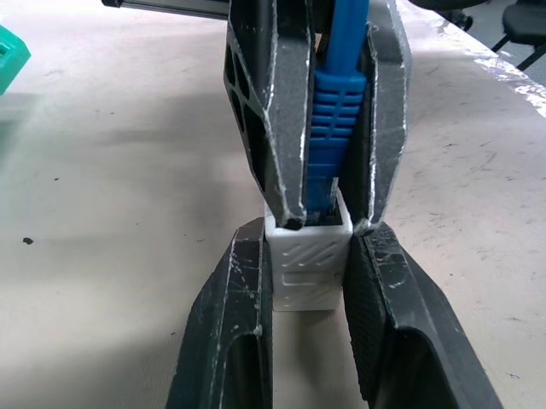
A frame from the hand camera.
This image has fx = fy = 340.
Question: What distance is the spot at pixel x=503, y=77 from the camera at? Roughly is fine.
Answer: Looks like 8 inches.

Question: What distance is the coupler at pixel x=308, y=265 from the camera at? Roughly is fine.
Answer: Looks like 3 inches.

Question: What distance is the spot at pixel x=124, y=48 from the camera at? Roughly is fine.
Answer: Looks like 8 inches.

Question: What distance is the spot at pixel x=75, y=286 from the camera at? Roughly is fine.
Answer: Looks like 4 inches.

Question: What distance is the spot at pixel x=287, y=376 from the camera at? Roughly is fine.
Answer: Looks like 3 inches.

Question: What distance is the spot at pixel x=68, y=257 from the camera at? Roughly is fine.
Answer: Looks like 4 inches.

